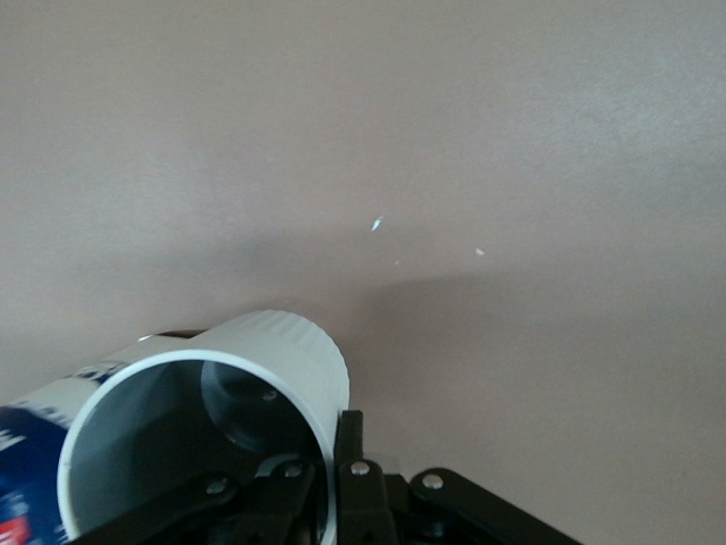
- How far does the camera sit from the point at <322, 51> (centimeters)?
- 24.6 cm.
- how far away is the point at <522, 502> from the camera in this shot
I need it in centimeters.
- 27.2 cm.
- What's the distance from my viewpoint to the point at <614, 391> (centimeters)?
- 25.1 cm.
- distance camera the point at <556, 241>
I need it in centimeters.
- 24.2 cm.
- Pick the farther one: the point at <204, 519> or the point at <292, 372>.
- The point at <292, 372>.
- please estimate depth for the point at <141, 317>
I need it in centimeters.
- 29.6 cm.
